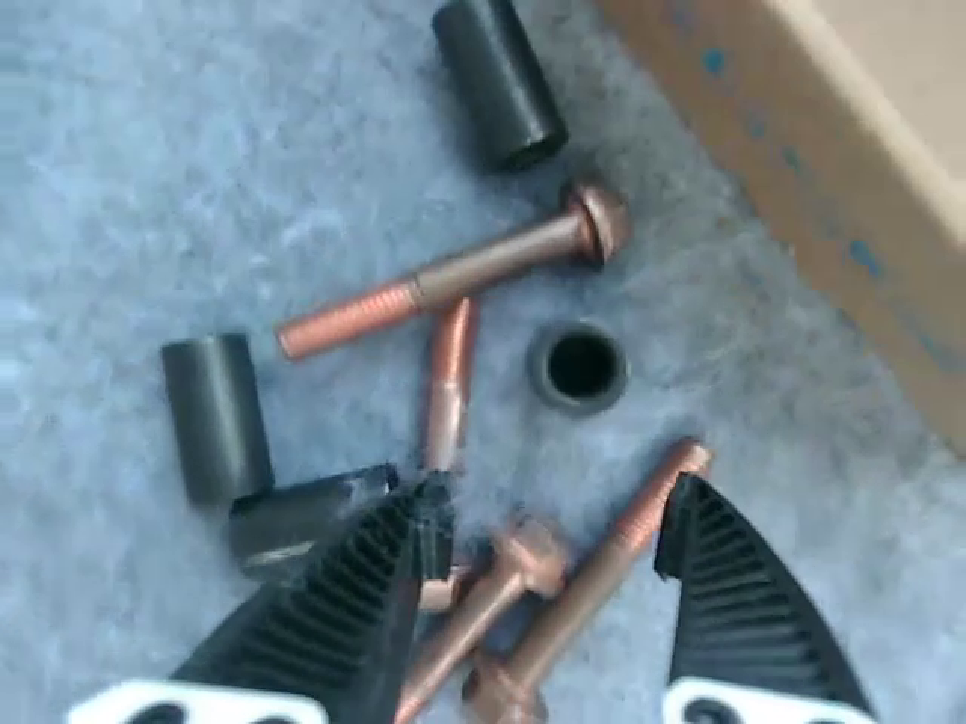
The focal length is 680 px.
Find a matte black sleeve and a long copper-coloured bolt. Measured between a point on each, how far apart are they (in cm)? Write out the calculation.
Matte black sleeve: at (498, 68), depth ≈ 13.6 cm
Long copper-coloured bolt: at (455, 278), depth ≈ 13.6 cm
Difference across the image ≈ 4.3 cm
Depth difference = 13.6 - 13.6 = 0.0 cm
Total distance = √(difference across the image² + depth difference²) = √(4.3² + 0.0²) = 4.3 cm
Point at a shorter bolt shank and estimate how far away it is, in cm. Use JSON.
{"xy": [446, 385], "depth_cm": 14.3}
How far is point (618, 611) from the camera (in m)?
0.152
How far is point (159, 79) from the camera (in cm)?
15.2
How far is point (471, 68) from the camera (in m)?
0.138
